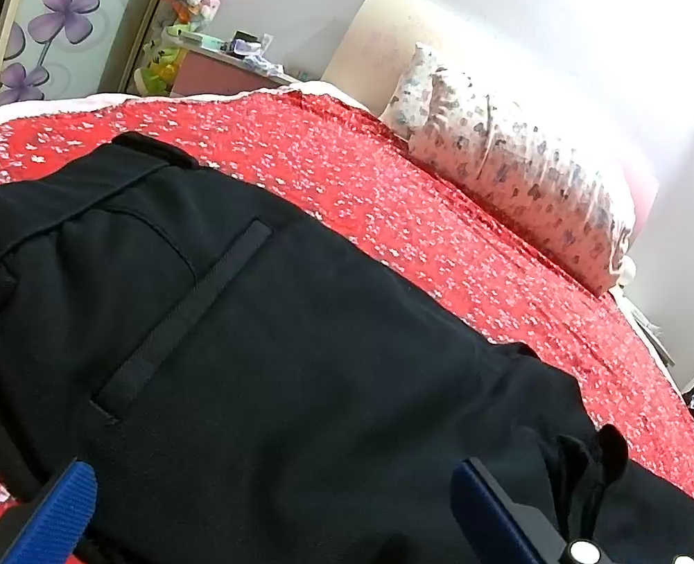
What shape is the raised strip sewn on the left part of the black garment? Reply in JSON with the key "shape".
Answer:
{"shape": "long thin rectangle"}
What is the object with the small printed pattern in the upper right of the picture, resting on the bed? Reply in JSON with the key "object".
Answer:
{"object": "pillow"}
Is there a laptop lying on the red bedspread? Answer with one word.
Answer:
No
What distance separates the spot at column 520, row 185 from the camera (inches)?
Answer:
Around 40.3 in
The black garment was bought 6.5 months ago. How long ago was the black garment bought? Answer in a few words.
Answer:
6.5 months ago
